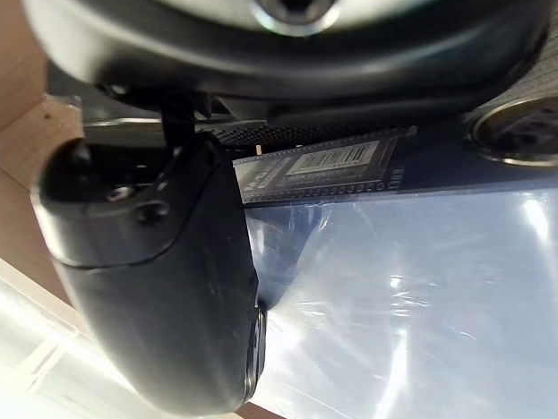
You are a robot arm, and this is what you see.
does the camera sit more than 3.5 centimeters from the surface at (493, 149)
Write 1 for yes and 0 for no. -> 1
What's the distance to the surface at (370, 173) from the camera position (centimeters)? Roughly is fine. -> 8 centimeters
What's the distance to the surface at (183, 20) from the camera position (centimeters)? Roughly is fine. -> 4 centimeters
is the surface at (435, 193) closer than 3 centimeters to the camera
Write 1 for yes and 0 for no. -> 0
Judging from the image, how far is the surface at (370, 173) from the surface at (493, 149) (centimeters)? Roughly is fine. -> 3 centimeters
